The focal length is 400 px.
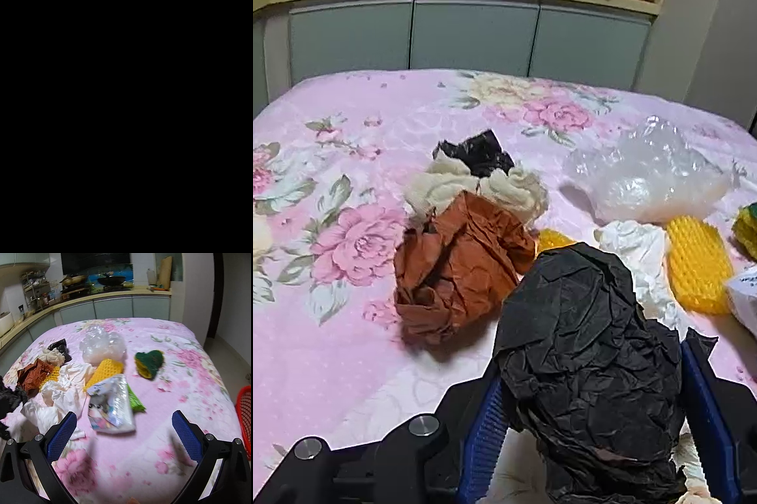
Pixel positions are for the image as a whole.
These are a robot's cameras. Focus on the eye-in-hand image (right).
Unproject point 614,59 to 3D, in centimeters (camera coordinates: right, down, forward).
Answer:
(32.7, -62.3, 115.5)

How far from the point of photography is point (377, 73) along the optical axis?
1.472 feet

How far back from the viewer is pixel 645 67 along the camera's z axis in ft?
3.788

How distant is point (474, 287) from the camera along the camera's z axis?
0.193 m

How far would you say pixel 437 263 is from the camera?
0.196m

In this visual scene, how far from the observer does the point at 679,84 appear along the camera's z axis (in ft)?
3.327

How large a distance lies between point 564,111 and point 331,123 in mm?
254

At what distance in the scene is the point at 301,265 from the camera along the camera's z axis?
236mm

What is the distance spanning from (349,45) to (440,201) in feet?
3.219

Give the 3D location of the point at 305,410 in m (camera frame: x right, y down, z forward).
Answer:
(-0.101, 0.074, 0.168)

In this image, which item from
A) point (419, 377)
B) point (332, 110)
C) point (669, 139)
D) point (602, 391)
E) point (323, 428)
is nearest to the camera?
point (602, 391)

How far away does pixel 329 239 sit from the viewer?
255 millimetres

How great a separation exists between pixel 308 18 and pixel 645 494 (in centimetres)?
120.0

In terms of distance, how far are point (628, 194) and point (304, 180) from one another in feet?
0.837

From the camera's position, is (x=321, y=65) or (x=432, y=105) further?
(x=321, y=65)

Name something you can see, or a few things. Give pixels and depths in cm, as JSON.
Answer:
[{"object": "crumpled black paper ball", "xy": [596, 373], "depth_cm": 9.2}]

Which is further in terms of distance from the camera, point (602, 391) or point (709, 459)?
point (602, 391)

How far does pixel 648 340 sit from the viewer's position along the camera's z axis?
0.097m
